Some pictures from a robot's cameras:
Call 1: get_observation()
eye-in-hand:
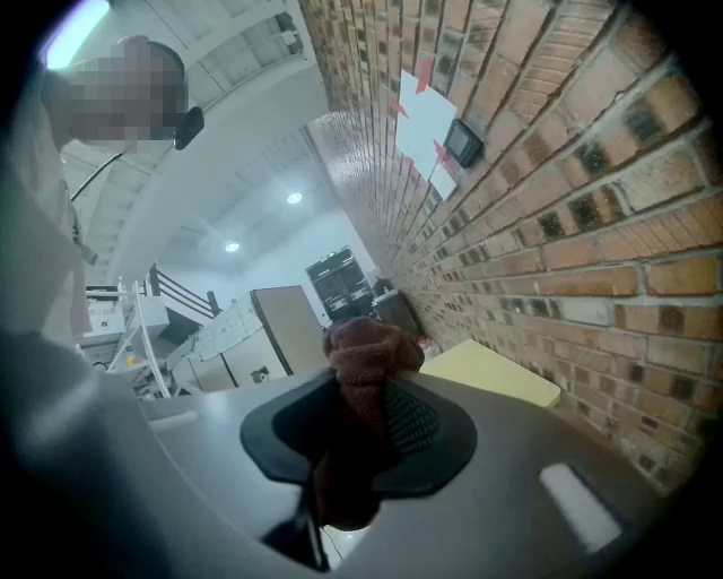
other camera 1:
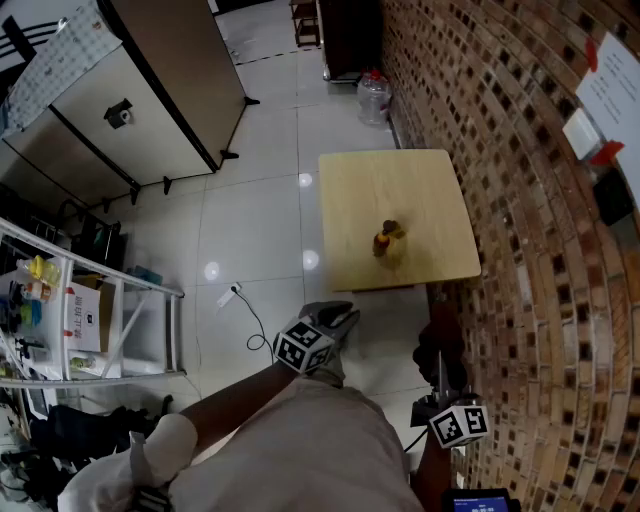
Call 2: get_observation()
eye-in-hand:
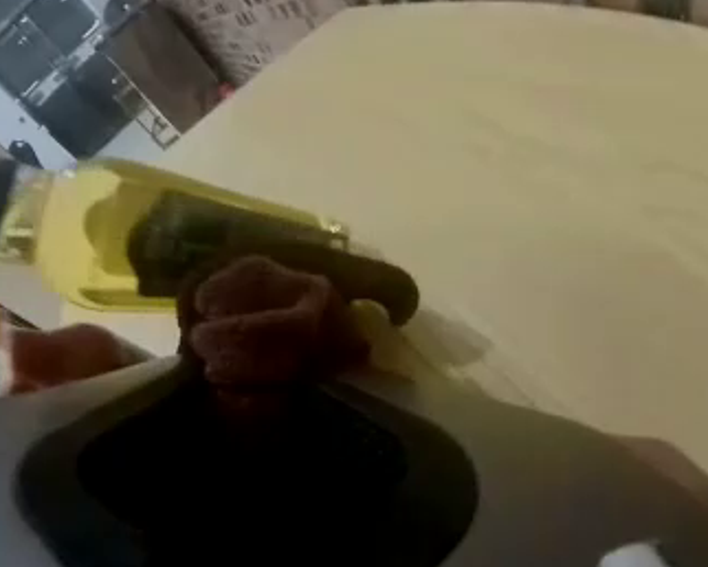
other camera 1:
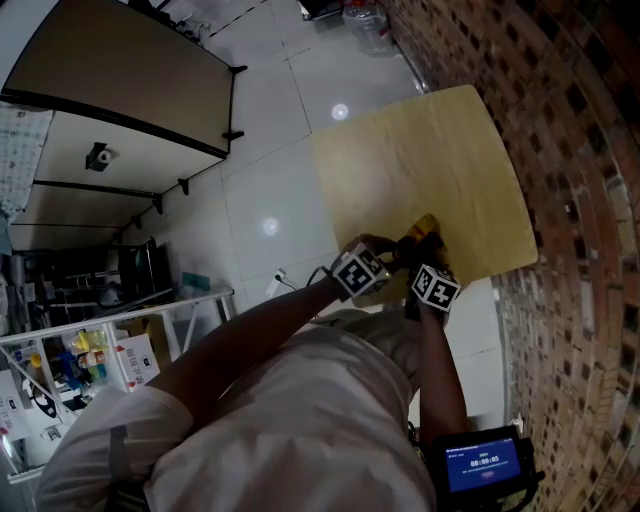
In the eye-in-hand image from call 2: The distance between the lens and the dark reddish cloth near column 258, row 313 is 9.2 cm.
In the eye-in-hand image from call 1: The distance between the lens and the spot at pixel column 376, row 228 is 196.3 cm.
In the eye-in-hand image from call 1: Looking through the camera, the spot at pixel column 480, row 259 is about 48.0 cm away.
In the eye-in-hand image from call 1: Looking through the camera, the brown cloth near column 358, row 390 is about 7.8 cm away.
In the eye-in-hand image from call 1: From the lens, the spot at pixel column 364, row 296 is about 577.7 cm away.
